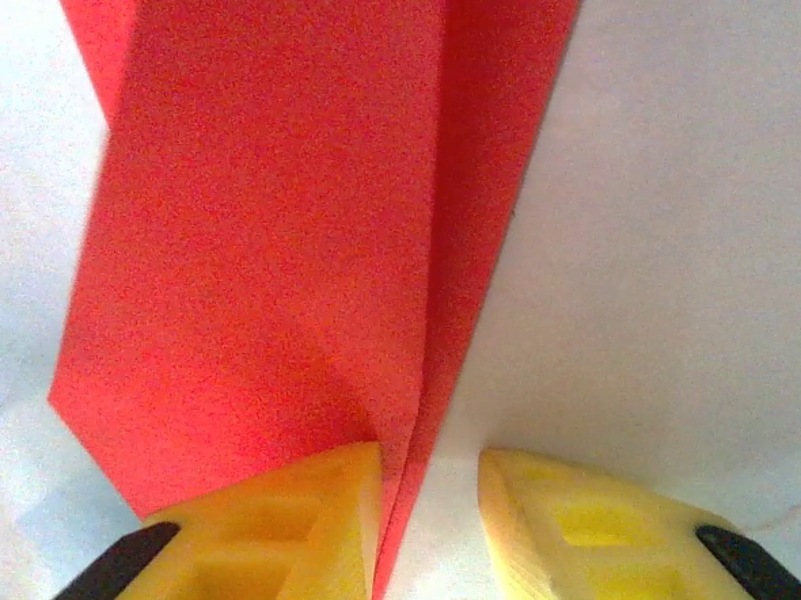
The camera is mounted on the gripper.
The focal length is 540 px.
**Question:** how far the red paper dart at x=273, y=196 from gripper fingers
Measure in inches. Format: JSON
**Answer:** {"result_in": 2.1}

